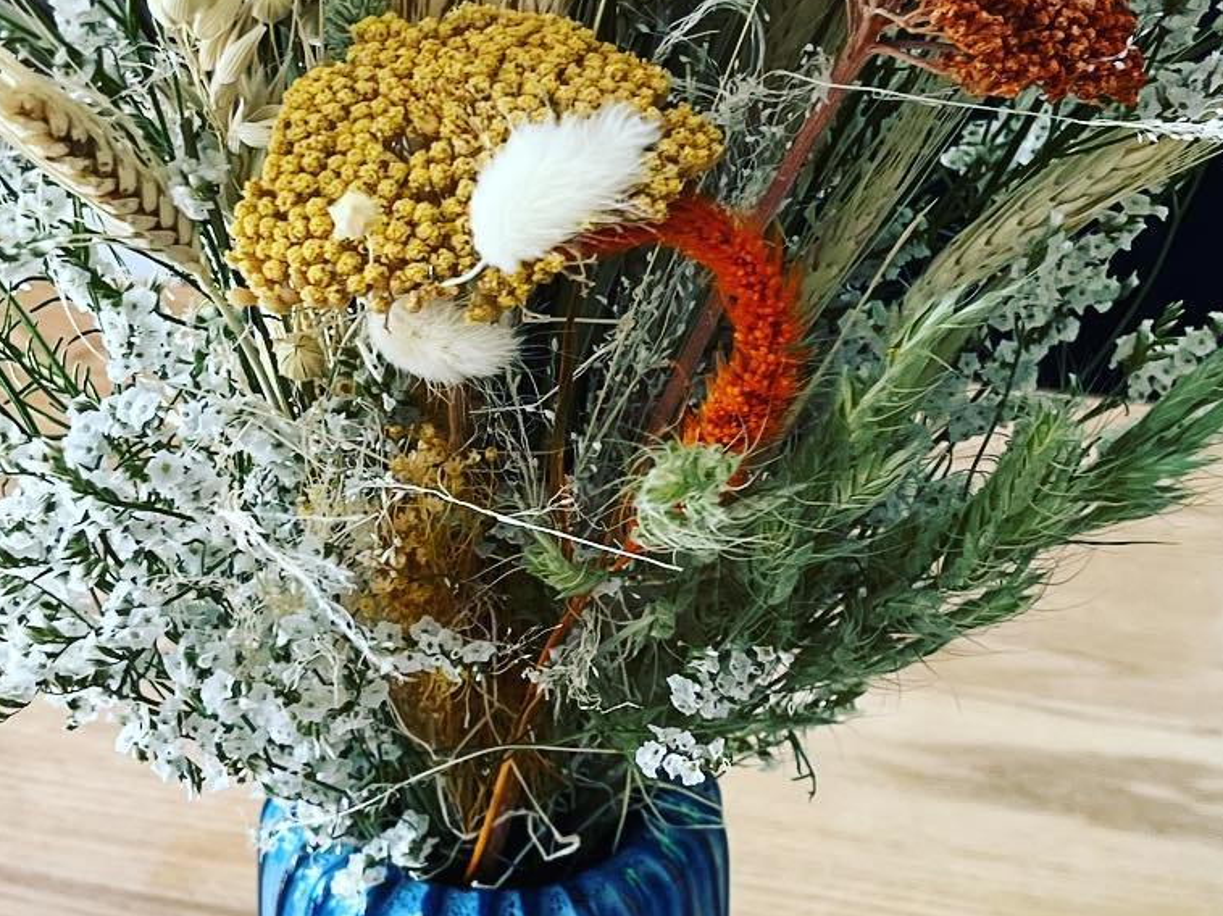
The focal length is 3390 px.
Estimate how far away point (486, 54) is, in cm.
65.4
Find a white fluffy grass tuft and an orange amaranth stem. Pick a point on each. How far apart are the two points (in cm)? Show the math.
White fluffy grass tuft: pixel (557, 183), depth ≈ 61.2 cm
Orange amaranth stem: pixel (713, 416), depth ≈ 67.7 cm
Offset in the image plane ≈ 5.9 cm
Depth offset = 67.7 - 61.2 = 6.5 cm
Straight-line distance = √(offset in the image plane² + depth offset²) = √(5.9² + 6.5²) = 8.8 cm
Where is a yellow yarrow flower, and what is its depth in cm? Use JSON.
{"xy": [436, 155], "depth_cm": 63.9}
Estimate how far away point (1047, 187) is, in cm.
74.0
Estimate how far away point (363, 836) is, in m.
0.814
